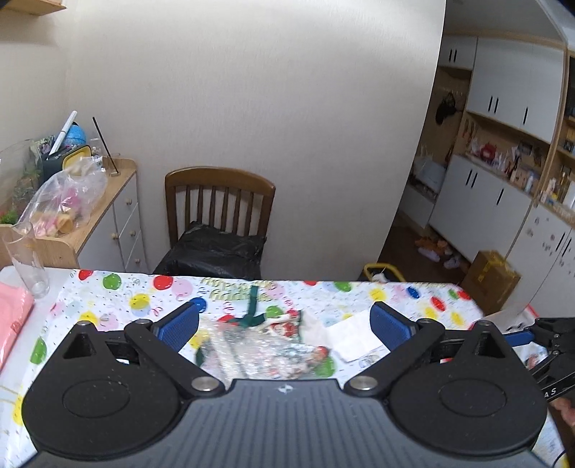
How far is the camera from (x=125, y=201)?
0.852 m

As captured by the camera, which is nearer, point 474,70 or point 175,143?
point 175,143

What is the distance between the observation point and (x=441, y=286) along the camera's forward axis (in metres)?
0.655

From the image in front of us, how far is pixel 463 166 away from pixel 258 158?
2090mm

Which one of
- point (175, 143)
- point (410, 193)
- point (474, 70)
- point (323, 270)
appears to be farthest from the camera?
point (410, 193)

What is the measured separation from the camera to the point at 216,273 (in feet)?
3.045

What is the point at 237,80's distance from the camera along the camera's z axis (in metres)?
0.882

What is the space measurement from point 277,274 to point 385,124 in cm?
94.6

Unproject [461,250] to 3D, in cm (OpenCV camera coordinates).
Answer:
(166.3, 9.4, 214.1)

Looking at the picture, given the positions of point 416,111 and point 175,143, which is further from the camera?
point 416,111

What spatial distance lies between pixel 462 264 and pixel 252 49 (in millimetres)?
2518

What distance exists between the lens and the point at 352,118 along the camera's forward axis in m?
1.067

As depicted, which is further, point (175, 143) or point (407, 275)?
point (407, 275)

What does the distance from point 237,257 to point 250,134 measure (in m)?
0.490

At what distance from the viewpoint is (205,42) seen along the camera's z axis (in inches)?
30.22

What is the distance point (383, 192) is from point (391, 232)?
1.480 metres

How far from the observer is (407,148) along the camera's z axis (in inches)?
47.27

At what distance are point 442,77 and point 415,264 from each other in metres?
2.210

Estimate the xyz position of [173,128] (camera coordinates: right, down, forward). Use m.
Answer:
(-0.437, -0.434, 0.924)

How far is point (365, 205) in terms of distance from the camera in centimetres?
133.1

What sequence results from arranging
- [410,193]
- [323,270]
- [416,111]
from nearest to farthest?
1. [416,111]
2. [323,270]
3. [410,193]

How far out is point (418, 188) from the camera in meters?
2.780

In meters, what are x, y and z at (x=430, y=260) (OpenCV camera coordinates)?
(1.388, 0.191, 2.301)
